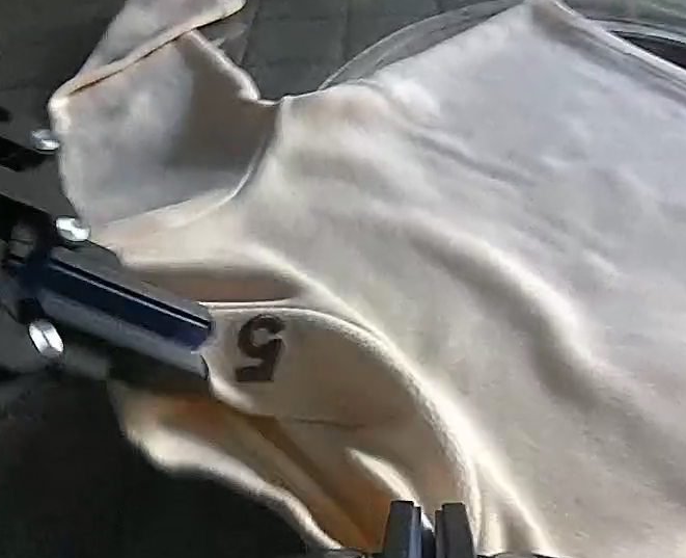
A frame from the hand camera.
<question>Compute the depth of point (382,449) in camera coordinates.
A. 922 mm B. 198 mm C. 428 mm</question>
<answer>B.</answer>
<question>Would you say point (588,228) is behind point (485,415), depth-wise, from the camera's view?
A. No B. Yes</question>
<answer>B.</answer>
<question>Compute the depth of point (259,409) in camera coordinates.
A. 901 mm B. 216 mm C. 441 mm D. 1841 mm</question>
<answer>B.</answer>
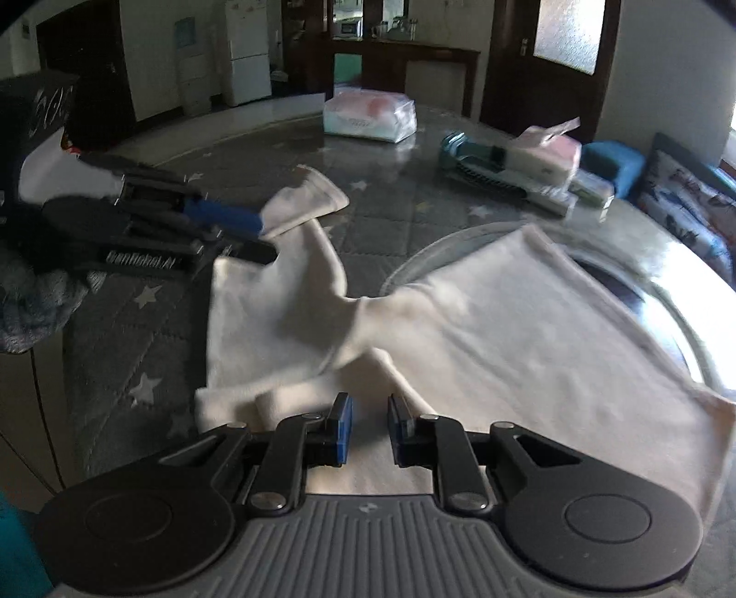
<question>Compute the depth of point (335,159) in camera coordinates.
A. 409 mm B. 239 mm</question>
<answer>A.</answer>
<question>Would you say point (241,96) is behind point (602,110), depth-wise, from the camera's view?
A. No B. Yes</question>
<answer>B.</answer>
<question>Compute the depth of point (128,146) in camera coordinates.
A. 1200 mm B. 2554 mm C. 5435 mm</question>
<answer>B.</answer>
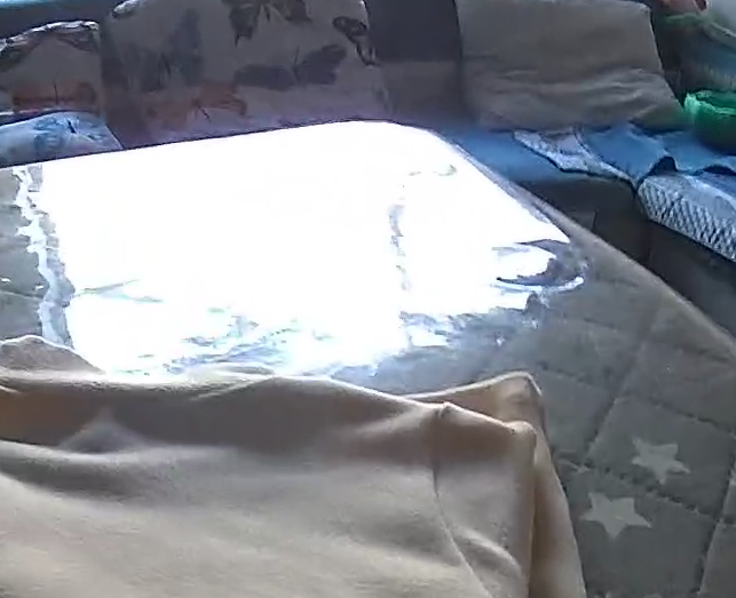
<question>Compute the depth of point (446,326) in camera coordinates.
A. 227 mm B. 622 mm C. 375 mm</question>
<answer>C.</answer>
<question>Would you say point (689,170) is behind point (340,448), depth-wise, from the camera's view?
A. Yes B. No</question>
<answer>A.</answer>
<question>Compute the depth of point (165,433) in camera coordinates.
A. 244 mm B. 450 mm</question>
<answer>A.</answer>
